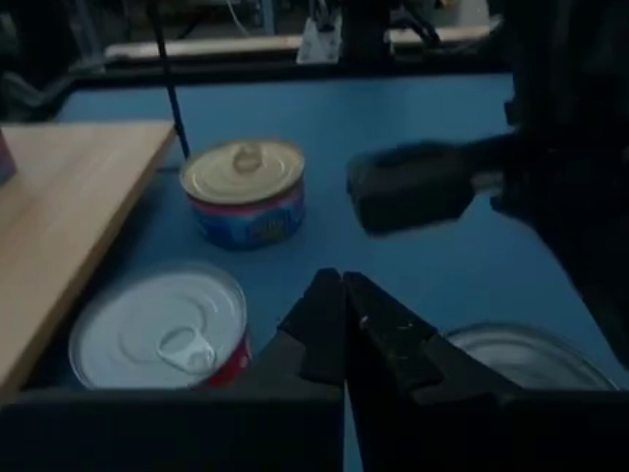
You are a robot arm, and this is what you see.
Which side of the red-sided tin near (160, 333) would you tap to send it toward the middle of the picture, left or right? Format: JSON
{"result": "left"}
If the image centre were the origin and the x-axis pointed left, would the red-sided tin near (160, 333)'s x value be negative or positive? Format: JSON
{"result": "positive"}
